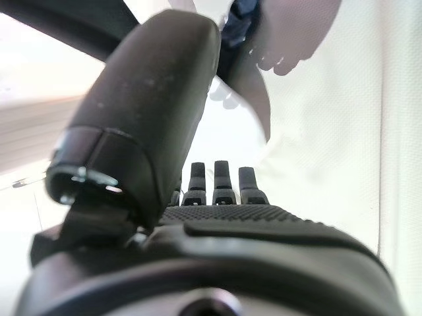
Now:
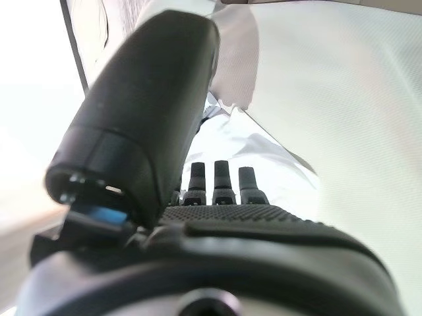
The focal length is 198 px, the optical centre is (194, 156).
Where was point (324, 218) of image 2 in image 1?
[292, 109]
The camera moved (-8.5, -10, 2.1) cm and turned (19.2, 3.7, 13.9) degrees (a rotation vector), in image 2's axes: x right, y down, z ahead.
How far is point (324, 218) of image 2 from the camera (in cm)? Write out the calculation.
Match in image 1: (292, 109)
Lens distortion: small
With the camera's turn undone = (292, 109) rotated by (-19.2, -3.7, -13.9) degrees = (268, 157)
Shift in y = 157 − 218 = -61 px
Pixels from centre = 157 − 156 = 1 px
Depth = (focal length × move down − pixels from centre × move ahead) ÷ shift = (198 × (-10) − 1 × 2.1) ÷ (-61) = (-1980 − 2.1) ÷ (-61) = -1982.1 ÷ (-61) = 32.5 cm
